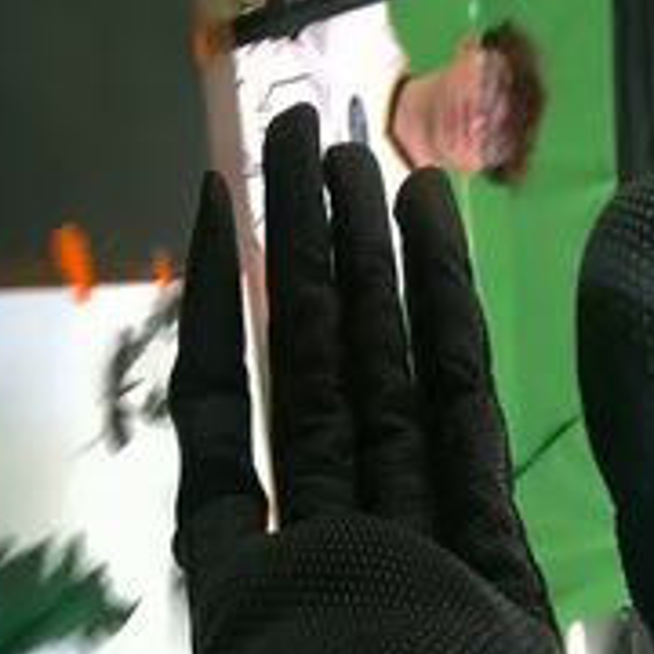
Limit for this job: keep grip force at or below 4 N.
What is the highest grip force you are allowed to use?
The highest grip force allowed is 4 N.
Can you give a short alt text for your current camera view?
A black gloved hand with its fingers extended is in front of a blurry scene with a green backdrop.
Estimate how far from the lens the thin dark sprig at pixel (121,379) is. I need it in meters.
Approx. 0.219 m.
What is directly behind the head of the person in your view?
A bright green backdrop is behind the person's head.
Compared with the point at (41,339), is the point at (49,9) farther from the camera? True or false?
True.
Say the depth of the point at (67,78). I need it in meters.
Approx. 0.205 m.
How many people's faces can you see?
One face
